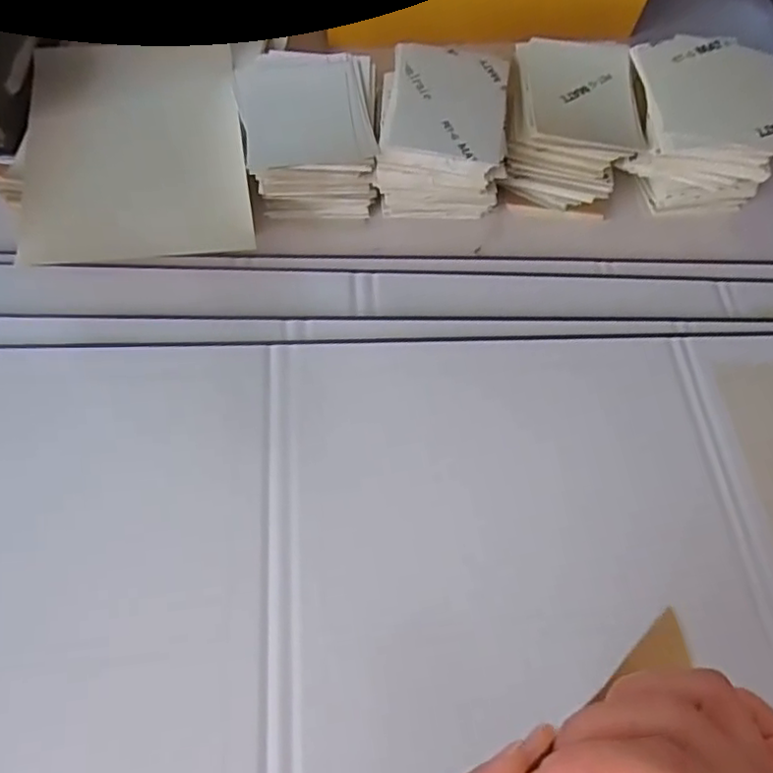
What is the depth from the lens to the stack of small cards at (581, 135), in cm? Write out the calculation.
Edges: (565, 40), (565, 211)
Real size across the line of sight: about 14.0 cm
Size in pixels = 211 - 40 = 171 px
Focal length: about 620 px
Distance from the camera = focal length * real size / size in pixels = 620 * 14.0 / 171 = 50.8 cm
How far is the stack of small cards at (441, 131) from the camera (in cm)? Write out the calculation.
Edges: (441, 47), (441, 219)
Real size across the line of sight: about 13.7 cm
Size in pixels = 219 - 47 = 172 px
Distance from the camera = focal length * real size / size in pixels = 620 * 13.7 / 172 = 49.4 cm
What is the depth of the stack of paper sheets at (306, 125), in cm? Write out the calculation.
Edges: (306, 53), (306, 218)
Real size across the line of sight: about 13.1 cm
Size in pixels = 218 - 53 = 165 px
Distance from the camera = focal length * real size / size in pixels = 620 * 13.1 / 165 = 49.2 cm
